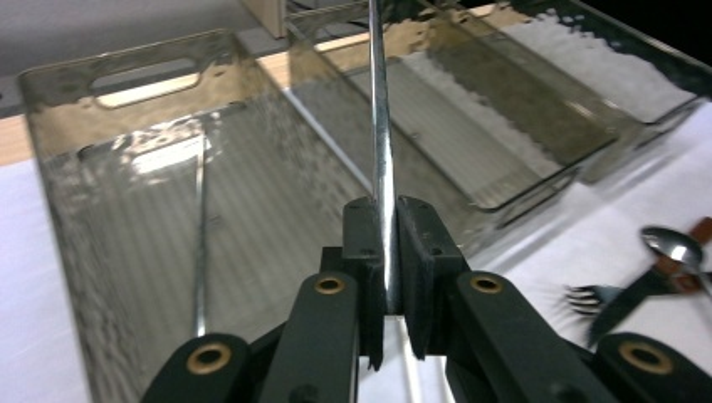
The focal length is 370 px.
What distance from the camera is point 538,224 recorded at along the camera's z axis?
0.312 m

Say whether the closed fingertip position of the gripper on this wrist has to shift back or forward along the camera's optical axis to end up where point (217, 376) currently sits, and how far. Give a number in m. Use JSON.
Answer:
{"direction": "back", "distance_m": 0.060}

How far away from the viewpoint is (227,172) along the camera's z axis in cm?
31.0

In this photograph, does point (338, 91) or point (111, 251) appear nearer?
point (111, 251)

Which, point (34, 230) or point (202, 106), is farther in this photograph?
point (202, 106)

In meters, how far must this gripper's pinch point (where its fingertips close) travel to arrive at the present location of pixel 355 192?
0.117

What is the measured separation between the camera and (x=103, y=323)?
0.179 m

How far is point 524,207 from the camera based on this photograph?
28.7 cm

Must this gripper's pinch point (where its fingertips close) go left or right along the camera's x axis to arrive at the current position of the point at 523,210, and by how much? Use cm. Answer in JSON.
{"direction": "right", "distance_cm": 12.1}

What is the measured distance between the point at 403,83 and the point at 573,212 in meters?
0.222

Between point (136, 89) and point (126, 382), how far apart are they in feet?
0.772

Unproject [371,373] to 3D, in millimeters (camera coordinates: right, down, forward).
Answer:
(10, 106, 225)

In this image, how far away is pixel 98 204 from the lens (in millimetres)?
278

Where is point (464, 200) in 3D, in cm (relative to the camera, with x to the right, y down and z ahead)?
(6.6, -0.1, 22.1)

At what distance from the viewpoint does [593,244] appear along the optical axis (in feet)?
0.997

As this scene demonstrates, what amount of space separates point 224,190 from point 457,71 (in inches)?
10.54

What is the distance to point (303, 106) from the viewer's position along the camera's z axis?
375 mm

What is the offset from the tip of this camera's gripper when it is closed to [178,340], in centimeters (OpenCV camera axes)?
(-11.9, 7.8, 11.0)

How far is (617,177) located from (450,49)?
21.2cm

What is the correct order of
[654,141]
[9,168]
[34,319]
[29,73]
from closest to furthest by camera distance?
[34,319], [29,73], [9,168], [654,141]

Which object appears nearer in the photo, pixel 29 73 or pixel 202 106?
pixel 29 73

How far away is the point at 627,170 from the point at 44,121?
505mm

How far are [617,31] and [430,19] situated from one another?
0.208m

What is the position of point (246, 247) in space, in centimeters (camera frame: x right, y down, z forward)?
(-8.1, 3.4, 26.7)

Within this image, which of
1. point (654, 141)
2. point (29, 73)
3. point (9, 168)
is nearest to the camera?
point (29, 73)

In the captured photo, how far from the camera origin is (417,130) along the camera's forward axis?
369mm

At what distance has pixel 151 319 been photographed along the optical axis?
22.9 cm
